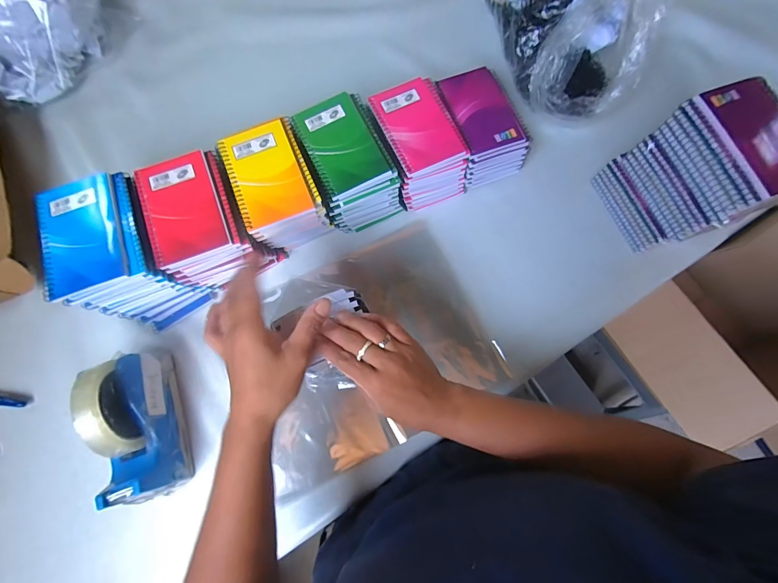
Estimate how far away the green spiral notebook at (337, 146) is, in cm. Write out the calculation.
Edges: (320, 102), (368, 189)
Physical size ≈ 12.4 cm
Size in the image = √((368 − 320)² + (189 − 102)²) = 99 px
Focal length ≈ 360 px
Depth = focal length × physical size / size in the image = 360 × 12.4 / 99 = 45.1 cm
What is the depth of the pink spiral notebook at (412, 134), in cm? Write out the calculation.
Edges: (397, 85), (442, 169)
Physical size ≈ 12.3 cm
Size in the image = √((442 − 397)² + (169 − 85)²) = 95 px
Depth = focal length × physical size / size in the image = 360 × 12.3 / 95 = 46.6 cm
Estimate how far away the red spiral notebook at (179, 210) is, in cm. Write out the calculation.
Edges: (167, 160), (199, 260)
Physical size ≈ 12.1 cm
Size in the image = √((199 − 167)² + (260 − 160)²) = 105 px
Depth = focal length × physical size / size in the image = 360 × 12.1 / 105 = 41.5 cm
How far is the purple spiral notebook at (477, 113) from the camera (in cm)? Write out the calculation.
Edges: (463, 73), (503, 153)
Physical size ≈ 12.3 cm
Size in the image = √((503 − 463)² + (153 − 73)²) = 89 px
Depth = focal length × physical size / size in the image = 360 × 12.3 / 89 = 49.8 cm
